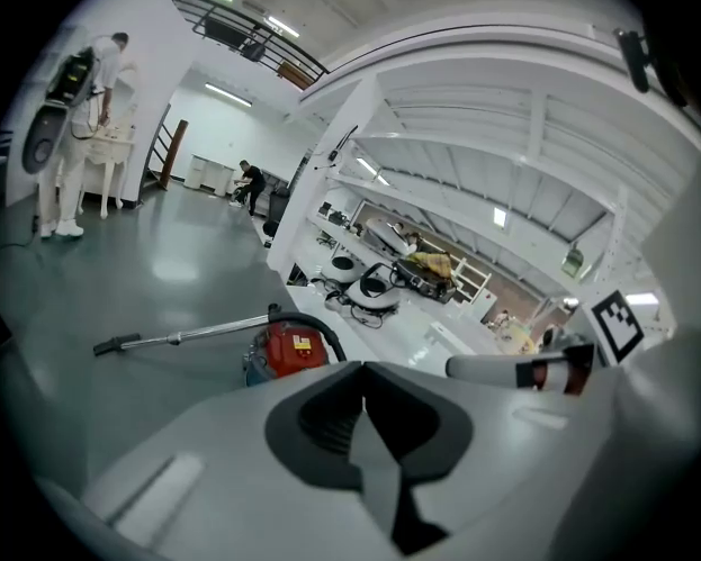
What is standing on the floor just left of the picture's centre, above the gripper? It is a canister vacuum cleaner with a hose and a metal tube.
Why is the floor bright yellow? The floor isn't yellow; it is a grey-green colour.
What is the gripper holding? Nothing that can be seen.
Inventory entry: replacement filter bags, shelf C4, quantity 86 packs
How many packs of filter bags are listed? The entry lists 86 packs of filter bags.
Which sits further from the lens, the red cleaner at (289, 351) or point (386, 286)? point (386, 286)
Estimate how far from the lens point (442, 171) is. ~1.08m
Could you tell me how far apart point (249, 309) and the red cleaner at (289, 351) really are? ~0.80m
